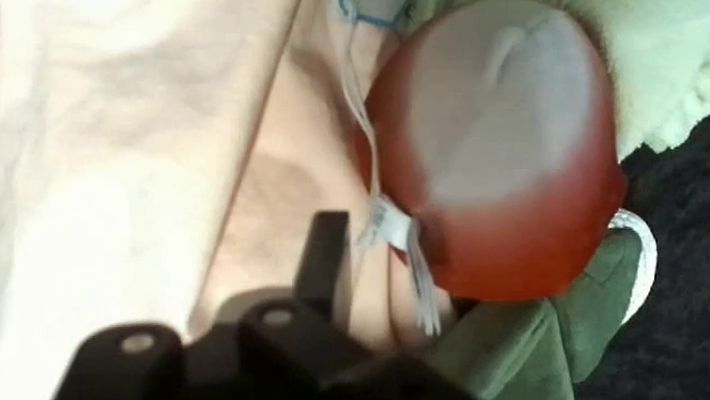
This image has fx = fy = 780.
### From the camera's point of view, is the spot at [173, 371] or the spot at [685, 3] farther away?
spot at [685, 3]

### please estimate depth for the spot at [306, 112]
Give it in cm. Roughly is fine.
24

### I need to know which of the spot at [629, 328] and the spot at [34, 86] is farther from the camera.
spot at [629, 328]

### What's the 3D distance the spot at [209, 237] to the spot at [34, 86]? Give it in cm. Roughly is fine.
7

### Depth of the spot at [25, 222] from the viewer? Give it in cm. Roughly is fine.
24

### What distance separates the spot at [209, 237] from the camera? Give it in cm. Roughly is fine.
23

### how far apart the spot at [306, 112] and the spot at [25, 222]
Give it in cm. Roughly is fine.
9

